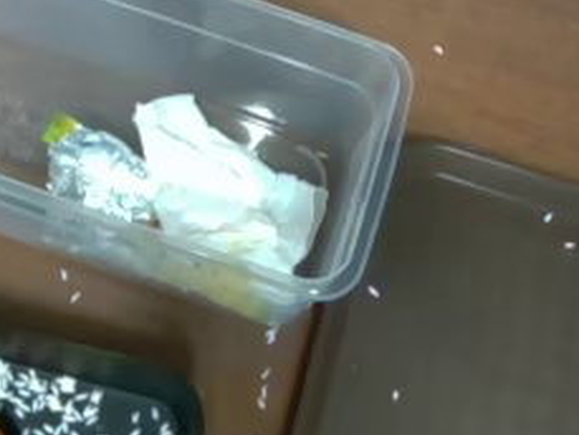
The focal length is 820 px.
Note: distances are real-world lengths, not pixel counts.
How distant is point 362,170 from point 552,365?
0.514ft

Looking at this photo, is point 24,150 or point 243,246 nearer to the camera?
point 243,246

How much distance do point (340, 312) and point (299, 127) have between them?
4.09 inches

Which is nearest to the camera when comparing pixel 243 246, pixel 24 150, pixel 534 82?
pixel 243 246

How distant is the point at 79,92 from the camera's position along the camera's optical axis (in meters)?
0.464

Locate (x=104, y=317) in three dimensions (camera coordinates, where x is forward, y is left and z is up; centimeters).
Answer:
(42.2, 9.5, -5.1)

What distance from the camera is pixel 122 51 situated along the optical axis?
1.482 ft

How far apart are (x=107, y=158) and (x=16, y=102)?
82mm

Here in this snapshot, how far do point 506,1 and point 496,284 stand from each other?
0.650ft

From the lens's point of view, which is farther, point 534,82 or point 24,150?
point 534,82

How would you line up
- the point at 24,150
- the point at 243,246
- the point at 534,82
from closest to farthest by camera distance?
the point at 243,246 < the point at 24,150 < the point at 534,82

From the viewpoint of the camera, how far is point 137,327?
0.424 metres

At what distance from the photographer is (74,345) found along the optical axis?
15.71 inches

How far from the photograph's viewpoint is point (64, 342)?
40.0 centimetres

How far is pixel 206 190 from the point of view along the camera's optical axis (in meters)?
0.415

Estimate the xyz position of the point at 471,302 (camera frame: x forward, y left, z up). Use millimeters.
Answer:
(455, -97, -45)

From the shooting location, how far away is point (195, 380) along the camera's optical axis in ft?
1.374

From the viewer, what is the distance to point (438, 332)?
1.464 feet

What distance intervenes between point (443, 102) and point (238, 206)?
160mm

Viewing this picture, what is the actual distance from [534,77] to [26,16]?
0.312 metres

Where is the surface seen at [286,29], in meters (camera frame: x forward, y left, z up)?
(0.396, 0.002, 0.092)

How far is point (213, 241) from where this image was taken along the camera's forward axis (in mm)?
415
